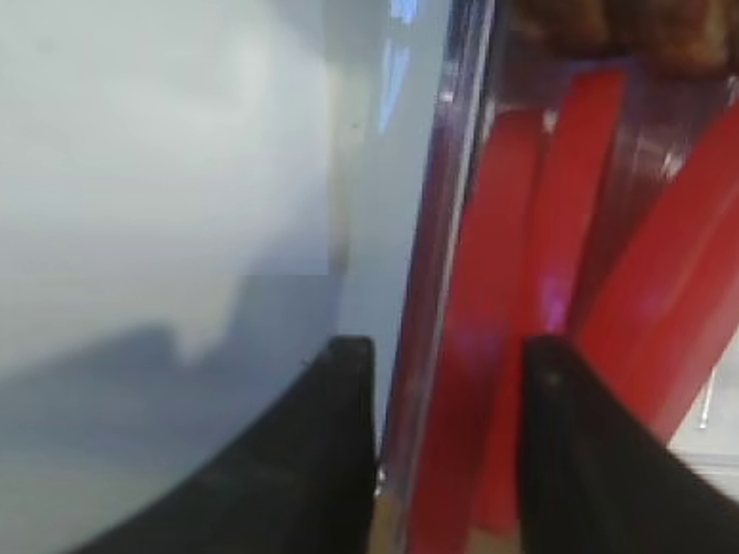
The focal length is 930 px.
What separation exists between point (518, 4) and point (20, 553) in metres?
0.142

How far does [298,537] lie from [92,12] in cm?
13.0

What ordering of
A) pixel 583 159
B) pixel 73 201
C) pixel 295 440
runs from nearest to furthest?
pixel 295 440, pixel 583 159, pixel 73 201

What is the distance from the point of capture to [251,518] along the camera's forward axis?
3.00 inches

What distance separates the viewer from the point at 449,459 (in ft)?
0.442

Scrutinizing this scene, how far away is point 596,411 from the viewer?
0.095 m

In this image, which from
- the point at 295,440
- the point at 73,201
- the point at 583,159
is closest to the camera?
the point at 295,440

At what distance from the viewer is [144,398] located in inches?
7.57

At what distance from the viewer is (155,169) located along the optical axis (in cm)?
18.2

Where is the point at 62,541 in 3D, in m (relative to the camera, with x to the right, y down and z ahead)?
(-0.060, 0.052, 0.196)

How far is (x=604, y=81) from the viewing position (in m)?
0.141

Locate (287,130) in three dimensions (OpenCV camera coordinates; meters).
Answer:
(-0.016, -0.029, 0.184)

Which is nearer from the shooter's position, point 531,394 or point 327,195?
point 531,394

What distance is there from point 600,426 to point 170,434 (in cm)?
12.2

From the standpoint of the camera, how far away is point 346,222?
19.0cm

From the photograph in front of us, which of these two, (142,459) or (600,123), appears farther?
(142,459)

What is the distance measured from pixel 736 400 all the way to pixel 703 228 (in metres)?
0.101

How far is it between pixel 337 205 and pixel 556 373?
93 millimetres

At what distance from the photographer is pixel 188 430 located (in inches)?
7.68

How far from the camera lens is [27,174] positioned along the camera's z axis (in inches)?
7.06

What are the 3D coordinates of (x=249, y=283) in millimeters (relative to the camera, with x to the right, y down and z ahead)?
(-24, 1, 190)

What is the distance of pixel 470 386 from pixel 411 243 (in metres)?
0.065

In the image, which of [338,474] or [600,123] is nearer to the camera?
[338,474]
